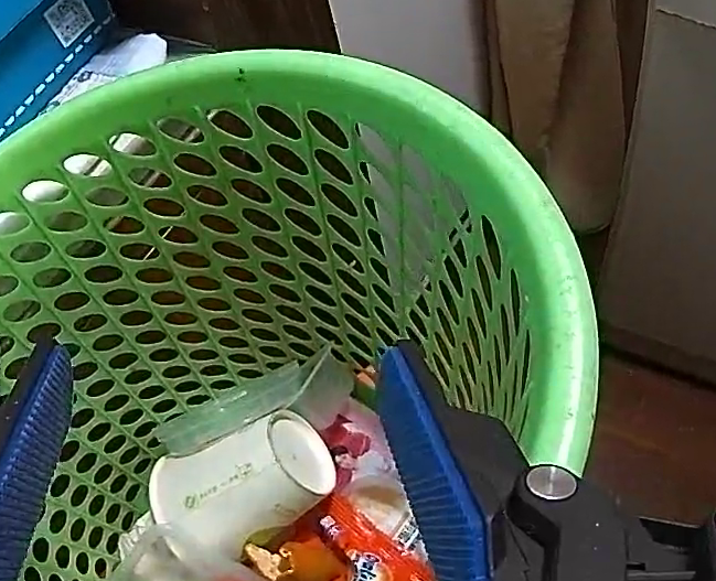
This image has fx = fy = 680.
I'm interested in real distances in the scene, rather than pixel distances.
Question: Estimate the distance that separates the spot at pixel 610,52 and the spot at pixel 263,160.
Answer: roughly 58.3 centimetres

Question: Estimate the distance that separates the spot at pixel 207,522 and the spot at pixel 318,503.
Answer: roughly 5.8 centimetres

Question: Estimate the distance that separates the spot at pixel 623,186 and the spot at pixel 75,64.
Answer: roughly 49.1 centimetres

